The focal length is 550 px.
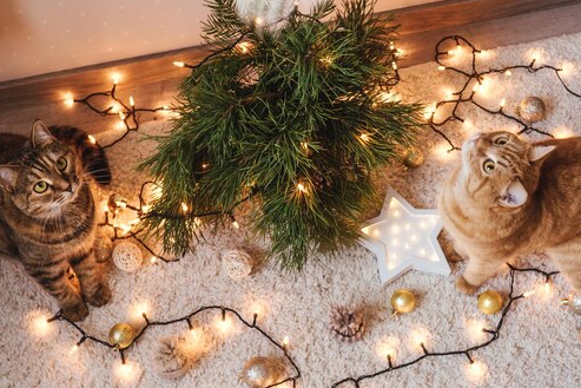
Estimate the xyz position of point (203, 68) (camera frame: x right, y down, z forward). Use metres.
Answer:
(-0.17, -0.25, 1.09)

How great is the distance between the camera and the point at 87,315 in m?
1.39

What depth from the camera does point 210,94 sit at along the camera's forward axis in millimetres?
1041

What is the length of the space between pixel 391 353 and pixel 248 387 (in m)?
0.34

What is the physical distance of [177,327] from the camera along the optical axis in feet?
4.48

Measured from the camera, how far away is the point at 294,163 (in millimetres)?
1056

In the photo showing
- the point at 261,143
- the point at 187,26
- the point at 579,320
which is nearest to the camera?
the point at 261,143

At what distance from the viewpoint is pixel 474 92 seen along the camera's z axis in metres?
1.55

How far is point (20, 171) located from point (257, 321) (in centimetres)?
62

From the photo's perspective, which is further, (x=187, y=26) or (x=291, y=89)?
(x=187, y=26)

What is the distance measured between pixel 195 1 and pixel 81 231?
0.67 m

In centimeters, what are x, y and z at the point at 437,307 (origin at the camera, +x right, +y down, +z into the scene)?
(36, 27, 133)

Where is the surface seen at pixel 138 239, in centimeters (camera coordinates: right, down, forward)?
(-39, 12, 145)

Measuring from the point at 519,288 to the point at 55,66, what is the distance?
4.59 ft

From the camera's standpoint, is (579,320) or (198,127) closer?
(198,127)

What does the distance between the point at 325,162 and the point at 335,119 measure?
4.2 inches

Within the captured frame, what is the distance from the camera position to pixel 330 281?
1373 mm

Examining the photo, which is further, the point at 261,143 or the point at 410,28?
the point at 410,28

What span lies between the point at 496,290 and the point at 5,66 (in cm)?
146

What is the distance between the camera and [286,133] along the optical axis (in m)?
1.03

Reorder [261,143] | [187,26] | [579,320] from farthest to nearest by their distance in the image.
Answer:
[187,26] → [579,320] → [261,143]

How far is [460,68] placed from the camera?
5.25 feet

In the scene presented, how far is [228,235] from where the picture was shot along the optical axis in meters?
1.45
